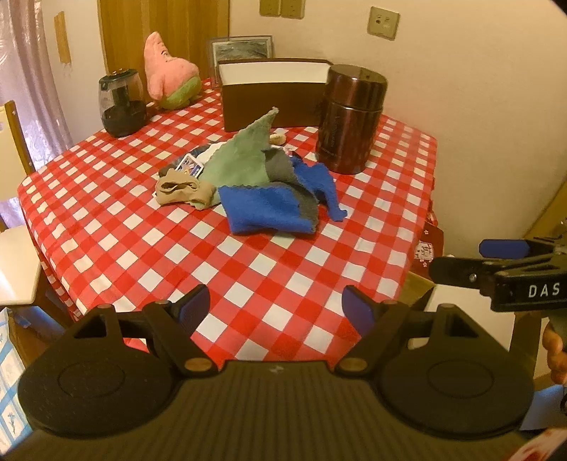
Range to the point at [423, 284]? Around 652 millimeters.
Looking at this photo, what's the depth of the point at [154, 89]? Approximately 555 millimeters.
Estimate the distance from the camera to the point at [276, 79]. It's about 730 millimeters away.
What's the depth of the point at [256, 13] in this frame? Somewhere near 704 millimeters.
